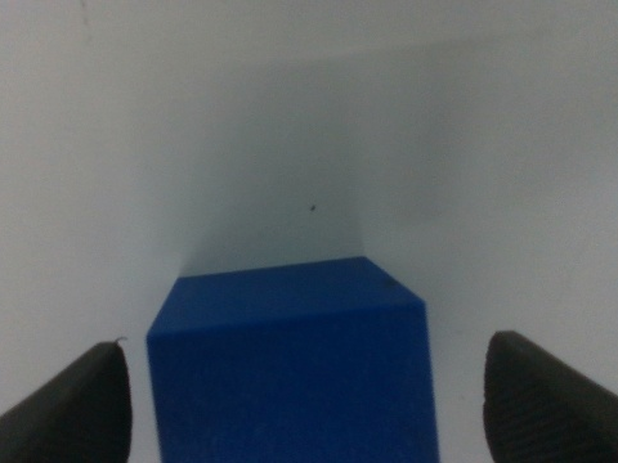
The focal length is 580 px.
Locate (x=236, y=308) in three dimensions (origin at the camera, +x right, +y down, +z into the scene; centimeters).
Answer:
(-1.6, 1.7, 12.7)

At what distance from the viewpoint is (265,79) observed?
0.499 feet

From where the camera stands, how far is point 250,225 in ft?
0.509

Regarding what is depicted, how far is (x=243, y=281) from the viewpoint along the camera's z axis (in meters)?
0.152

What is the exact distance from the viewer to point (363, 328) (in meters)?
0.120

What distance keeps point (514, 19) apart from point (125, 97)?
0.343 ft

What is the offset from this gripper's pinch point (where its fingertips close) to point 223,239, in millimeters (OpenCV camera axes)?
(-22, -29, 35)

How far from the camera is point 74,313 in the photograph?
0.495ft

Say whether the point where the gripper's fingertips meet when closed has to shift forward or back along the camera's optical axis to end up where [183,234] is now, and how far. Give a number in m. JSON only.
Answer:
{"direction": "forward", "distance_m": 0.033}

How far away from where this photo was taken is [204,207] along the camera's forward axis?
0.502 ft

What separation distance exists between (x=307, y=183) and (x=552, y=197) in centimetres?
6.9

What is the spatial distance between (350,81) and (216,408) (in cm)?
9.0

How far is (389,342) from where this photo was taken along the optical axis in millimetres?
122

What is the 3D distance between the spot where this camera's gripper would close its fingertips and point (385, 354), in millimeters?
18

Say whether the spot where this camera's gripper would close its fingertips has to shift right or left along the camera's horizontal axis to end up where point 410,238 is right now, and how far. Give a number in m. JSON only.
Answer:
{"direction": "right", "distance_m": 0.028}

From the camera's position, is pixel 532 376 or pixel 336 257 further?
pixel 336 257

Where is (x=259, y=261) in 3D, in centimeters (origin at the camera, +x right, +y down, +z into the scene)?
(-1.4, 0.8, 15.9)

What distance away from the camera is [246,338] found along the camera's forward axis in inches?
4.56

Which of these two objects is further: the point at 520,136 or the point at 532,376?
the point at 520,136

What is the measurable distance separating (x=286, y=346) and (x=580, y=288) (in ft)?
0.318

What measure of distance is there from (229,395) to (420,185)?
79 millimetres

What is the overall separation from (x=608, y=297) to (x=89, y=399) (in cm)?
14.2

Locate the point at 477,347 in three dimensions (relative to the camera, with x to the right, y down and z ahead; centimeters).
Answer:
(4.8, 3.3, 16.8)

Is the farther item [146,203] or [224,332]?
[146,203]

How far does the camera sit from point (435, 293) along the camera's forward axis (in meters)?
0.164
